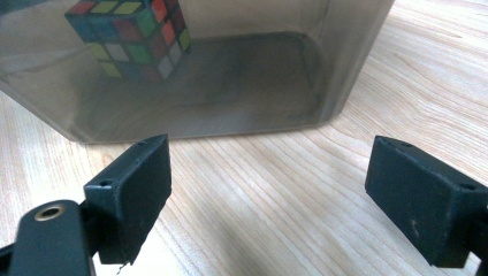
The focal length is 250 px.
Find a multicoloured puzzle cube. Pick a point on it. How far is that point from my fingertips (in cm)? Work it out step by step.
Where the fingertips would meet: at (263, 157), depth: about 11.2 cm
Multicoloured puzzle cube: at (132, 31), depth: about 9.8 cm
Forward = object depth - fingertip depth = 9.8 - 11.2 = -1.4 cm
Right of the fingertips: about -5.3 cm
Down from the fingertips: about -5.1 cm
Distance = sqrt(forward^2 + right^2 + down^2) = sqrt((-1.4)^2 + (-5.3)^2 + (-5.1)^2) = 7.5 cm
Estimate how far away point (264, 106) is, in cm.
14.2
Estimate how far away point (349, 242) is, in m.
0.12
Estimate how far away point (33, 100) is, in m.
0.13
